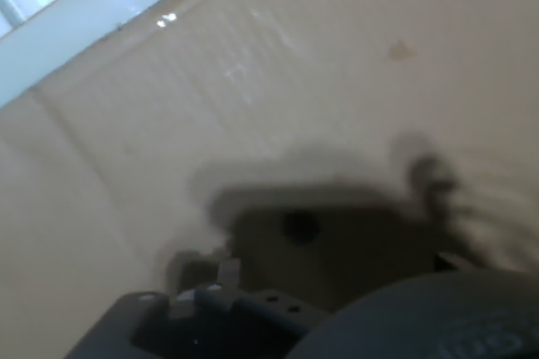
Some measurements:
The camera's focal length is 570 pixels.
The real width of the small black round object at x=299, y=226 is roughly 1 inch.
